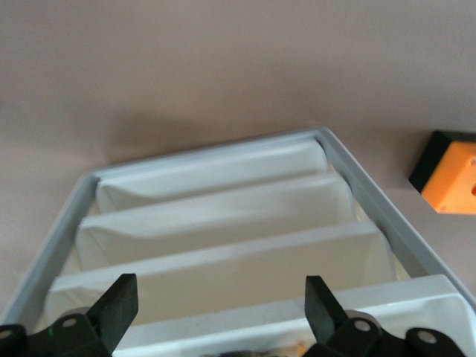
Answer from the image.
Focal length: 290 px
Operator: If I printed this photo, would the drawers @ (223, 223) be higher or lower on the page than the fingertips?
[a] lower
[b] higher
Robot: b
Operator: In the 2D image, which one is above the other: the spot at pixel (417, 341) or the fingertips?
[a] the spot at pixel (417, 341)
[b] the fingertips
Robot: b
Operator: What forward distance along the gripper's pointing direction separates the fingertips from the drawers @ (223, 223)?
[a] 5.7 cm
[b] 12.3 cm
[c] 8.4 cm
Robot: b
